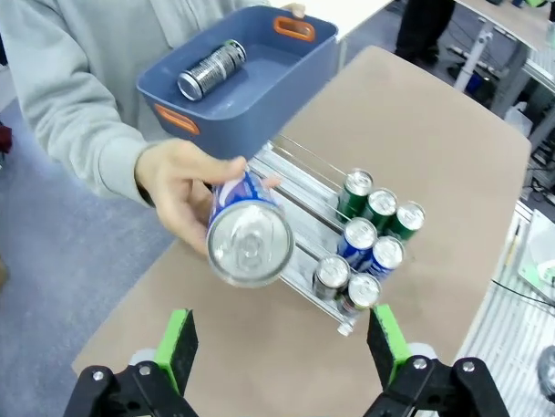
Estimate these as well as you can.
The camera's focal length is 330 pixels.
How do the spot at 379,273 and the spot at 106,213 compare, which is closer to the camera?

The spot at 379,273

Estimate depth: the spot at 539,289. In centimetres, please.

69.3 centimetres

What depth does the camera see the spot at 283,407 at, in centimetres?

50.8 centimetres

Who is nearer to the camera, the spot at 82,186 or the spot at 44,370?

The spot at 44,370

